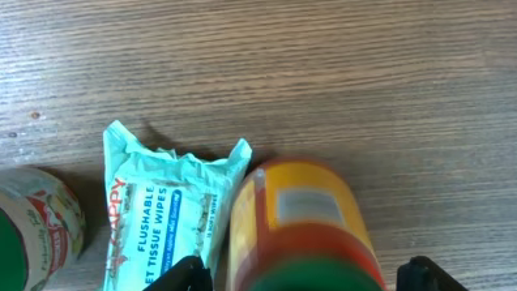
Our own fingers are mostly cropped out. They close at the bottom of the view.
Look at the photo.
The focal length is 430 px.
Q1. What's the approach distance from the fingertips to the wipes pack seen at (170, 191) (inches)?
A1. 3.9 in

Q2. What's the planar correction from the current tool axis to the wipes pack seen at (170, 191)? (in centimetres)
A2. 6.7 cm to the left; 4.4 cm down

